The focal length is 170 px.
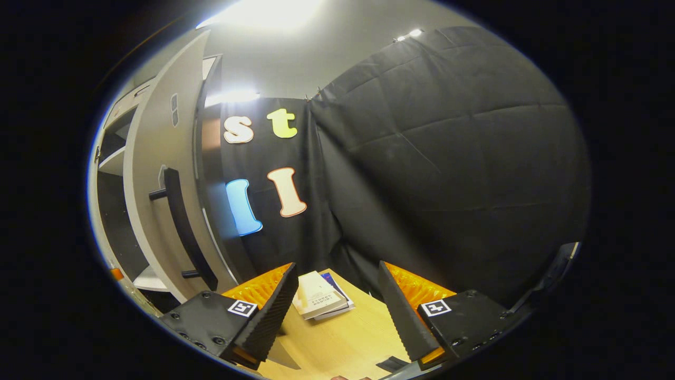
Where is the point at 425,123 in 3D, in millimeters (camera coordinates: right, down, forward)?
(311, -287, 495)

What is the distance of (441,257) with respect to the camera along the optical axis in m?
0.53

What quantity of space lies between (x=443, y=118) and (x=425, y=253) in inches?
23.54

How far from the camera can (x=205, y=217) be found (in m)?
0.27

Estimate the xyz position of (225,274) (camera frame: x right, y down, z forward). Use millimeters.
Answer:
(-256, 207, 276)

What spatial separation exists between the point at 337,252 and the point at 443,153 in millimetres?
887

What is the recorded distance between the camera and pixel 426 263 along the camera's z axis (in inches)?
23.27

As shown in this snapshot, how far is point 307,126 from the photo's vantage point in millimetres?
1126

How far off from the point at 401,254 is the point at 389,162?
46.7 centimetres

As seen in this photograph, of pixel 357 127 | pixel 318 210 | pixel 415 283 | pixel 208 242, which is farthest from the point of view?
pixel 318 210

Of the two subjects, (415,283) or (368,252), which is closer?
(415,283)

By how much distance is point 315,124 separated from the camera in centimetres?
111.6

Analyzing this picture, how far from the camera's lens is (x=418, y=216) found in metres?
0.60

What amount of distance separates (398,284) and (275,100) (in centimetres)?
137.1

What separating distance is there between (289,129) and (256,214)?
0.68 meters

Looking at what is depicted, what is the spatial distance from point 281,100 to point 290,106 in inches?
3.74

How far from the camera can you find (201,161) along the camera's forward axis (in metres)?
0.26

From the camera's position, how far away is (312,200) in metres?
1.04

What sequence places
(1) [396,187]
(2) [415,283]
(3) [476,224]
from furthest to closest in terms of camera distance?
(1) [396,187], (3) [476,224], (2) [415,283]

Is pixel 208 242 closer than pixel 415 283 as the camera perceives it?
No

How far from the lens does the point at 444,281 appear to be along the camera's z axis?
0.51m

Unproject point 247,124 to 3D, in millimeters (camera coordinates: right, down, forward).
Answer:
(-569, -490, 848)
